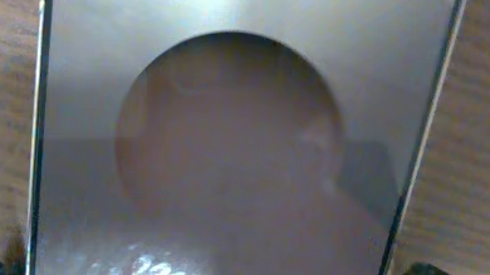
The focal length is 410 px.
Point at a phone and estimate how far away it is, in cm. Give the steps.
Pixel: (248, 33)
Edges: (34, 139), (424, 142)
Size in pixels = sqrt((424 - 34)^2 + (142 - 139)^2) = 390 px
True size ≈ 8.6 cm
Depth = focal length * true size / size in pixels = 410 * 8.6 / 390 = 9.0 cm
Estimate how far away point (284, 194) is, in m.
0.094
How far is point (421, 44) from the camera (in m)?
0.086
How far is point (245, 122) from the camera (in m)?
0.089
